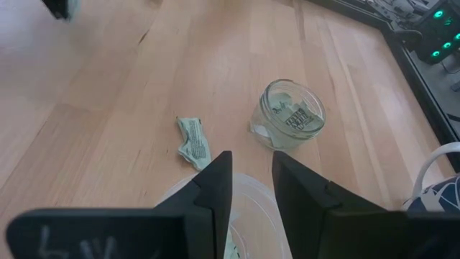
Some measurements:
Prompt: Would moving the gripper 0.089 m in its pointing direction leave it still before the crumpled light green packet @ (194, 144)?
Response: Yep.

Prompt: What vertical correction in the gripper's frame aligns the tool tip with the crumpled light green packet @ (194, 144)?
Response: Down 0.040 m.

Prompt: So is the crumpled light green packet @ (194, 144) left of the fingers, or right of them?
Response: left

